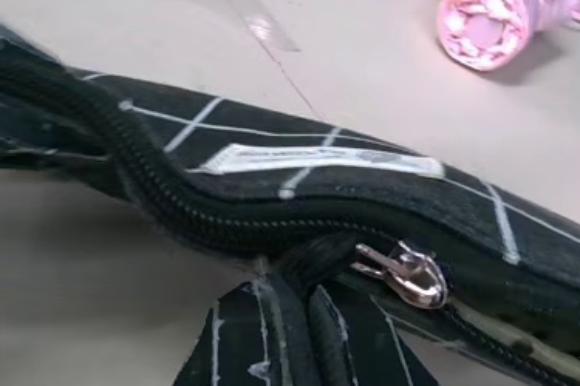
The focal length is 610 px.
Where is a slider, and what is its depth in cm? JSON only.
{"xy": [406, 275], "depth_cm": 9.1}
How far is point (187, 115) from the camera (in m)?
0.118
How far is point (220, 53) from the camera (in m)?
0.285
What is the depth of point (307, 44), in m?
0.316
